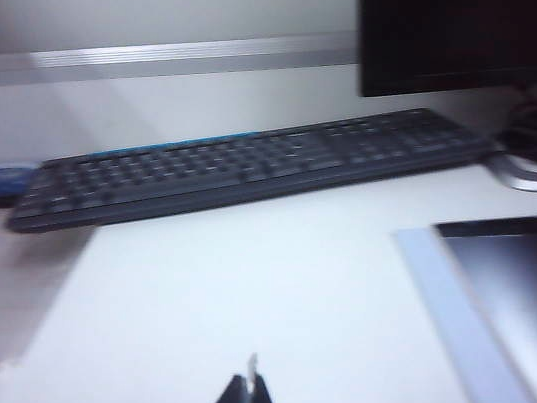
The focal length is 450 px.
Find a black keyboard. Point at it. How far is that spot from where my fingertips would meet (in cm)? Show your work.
Where the fingertips would meet: at (250, 391), depth ~ 9.5 cm
Black keyboard: at (100, 188), depth ~ 38.7 cm
Forward = object depth - fingertip depth = 38.7 - 9.5 = 29.2 cm
Right of the fingertips ~ -15.5 cm
Down from the fingertips ~ -5.6 cm
Distance = sqrt(forward**2 + right**2 + down**2) = sqrt(29.2**2 + (-15.5)**2 + (-5.6)**2) = 33.5 cm
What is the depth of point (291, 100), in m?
0.55
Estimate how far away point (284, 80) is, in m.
0.54
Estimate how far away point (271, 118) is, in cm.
56.2
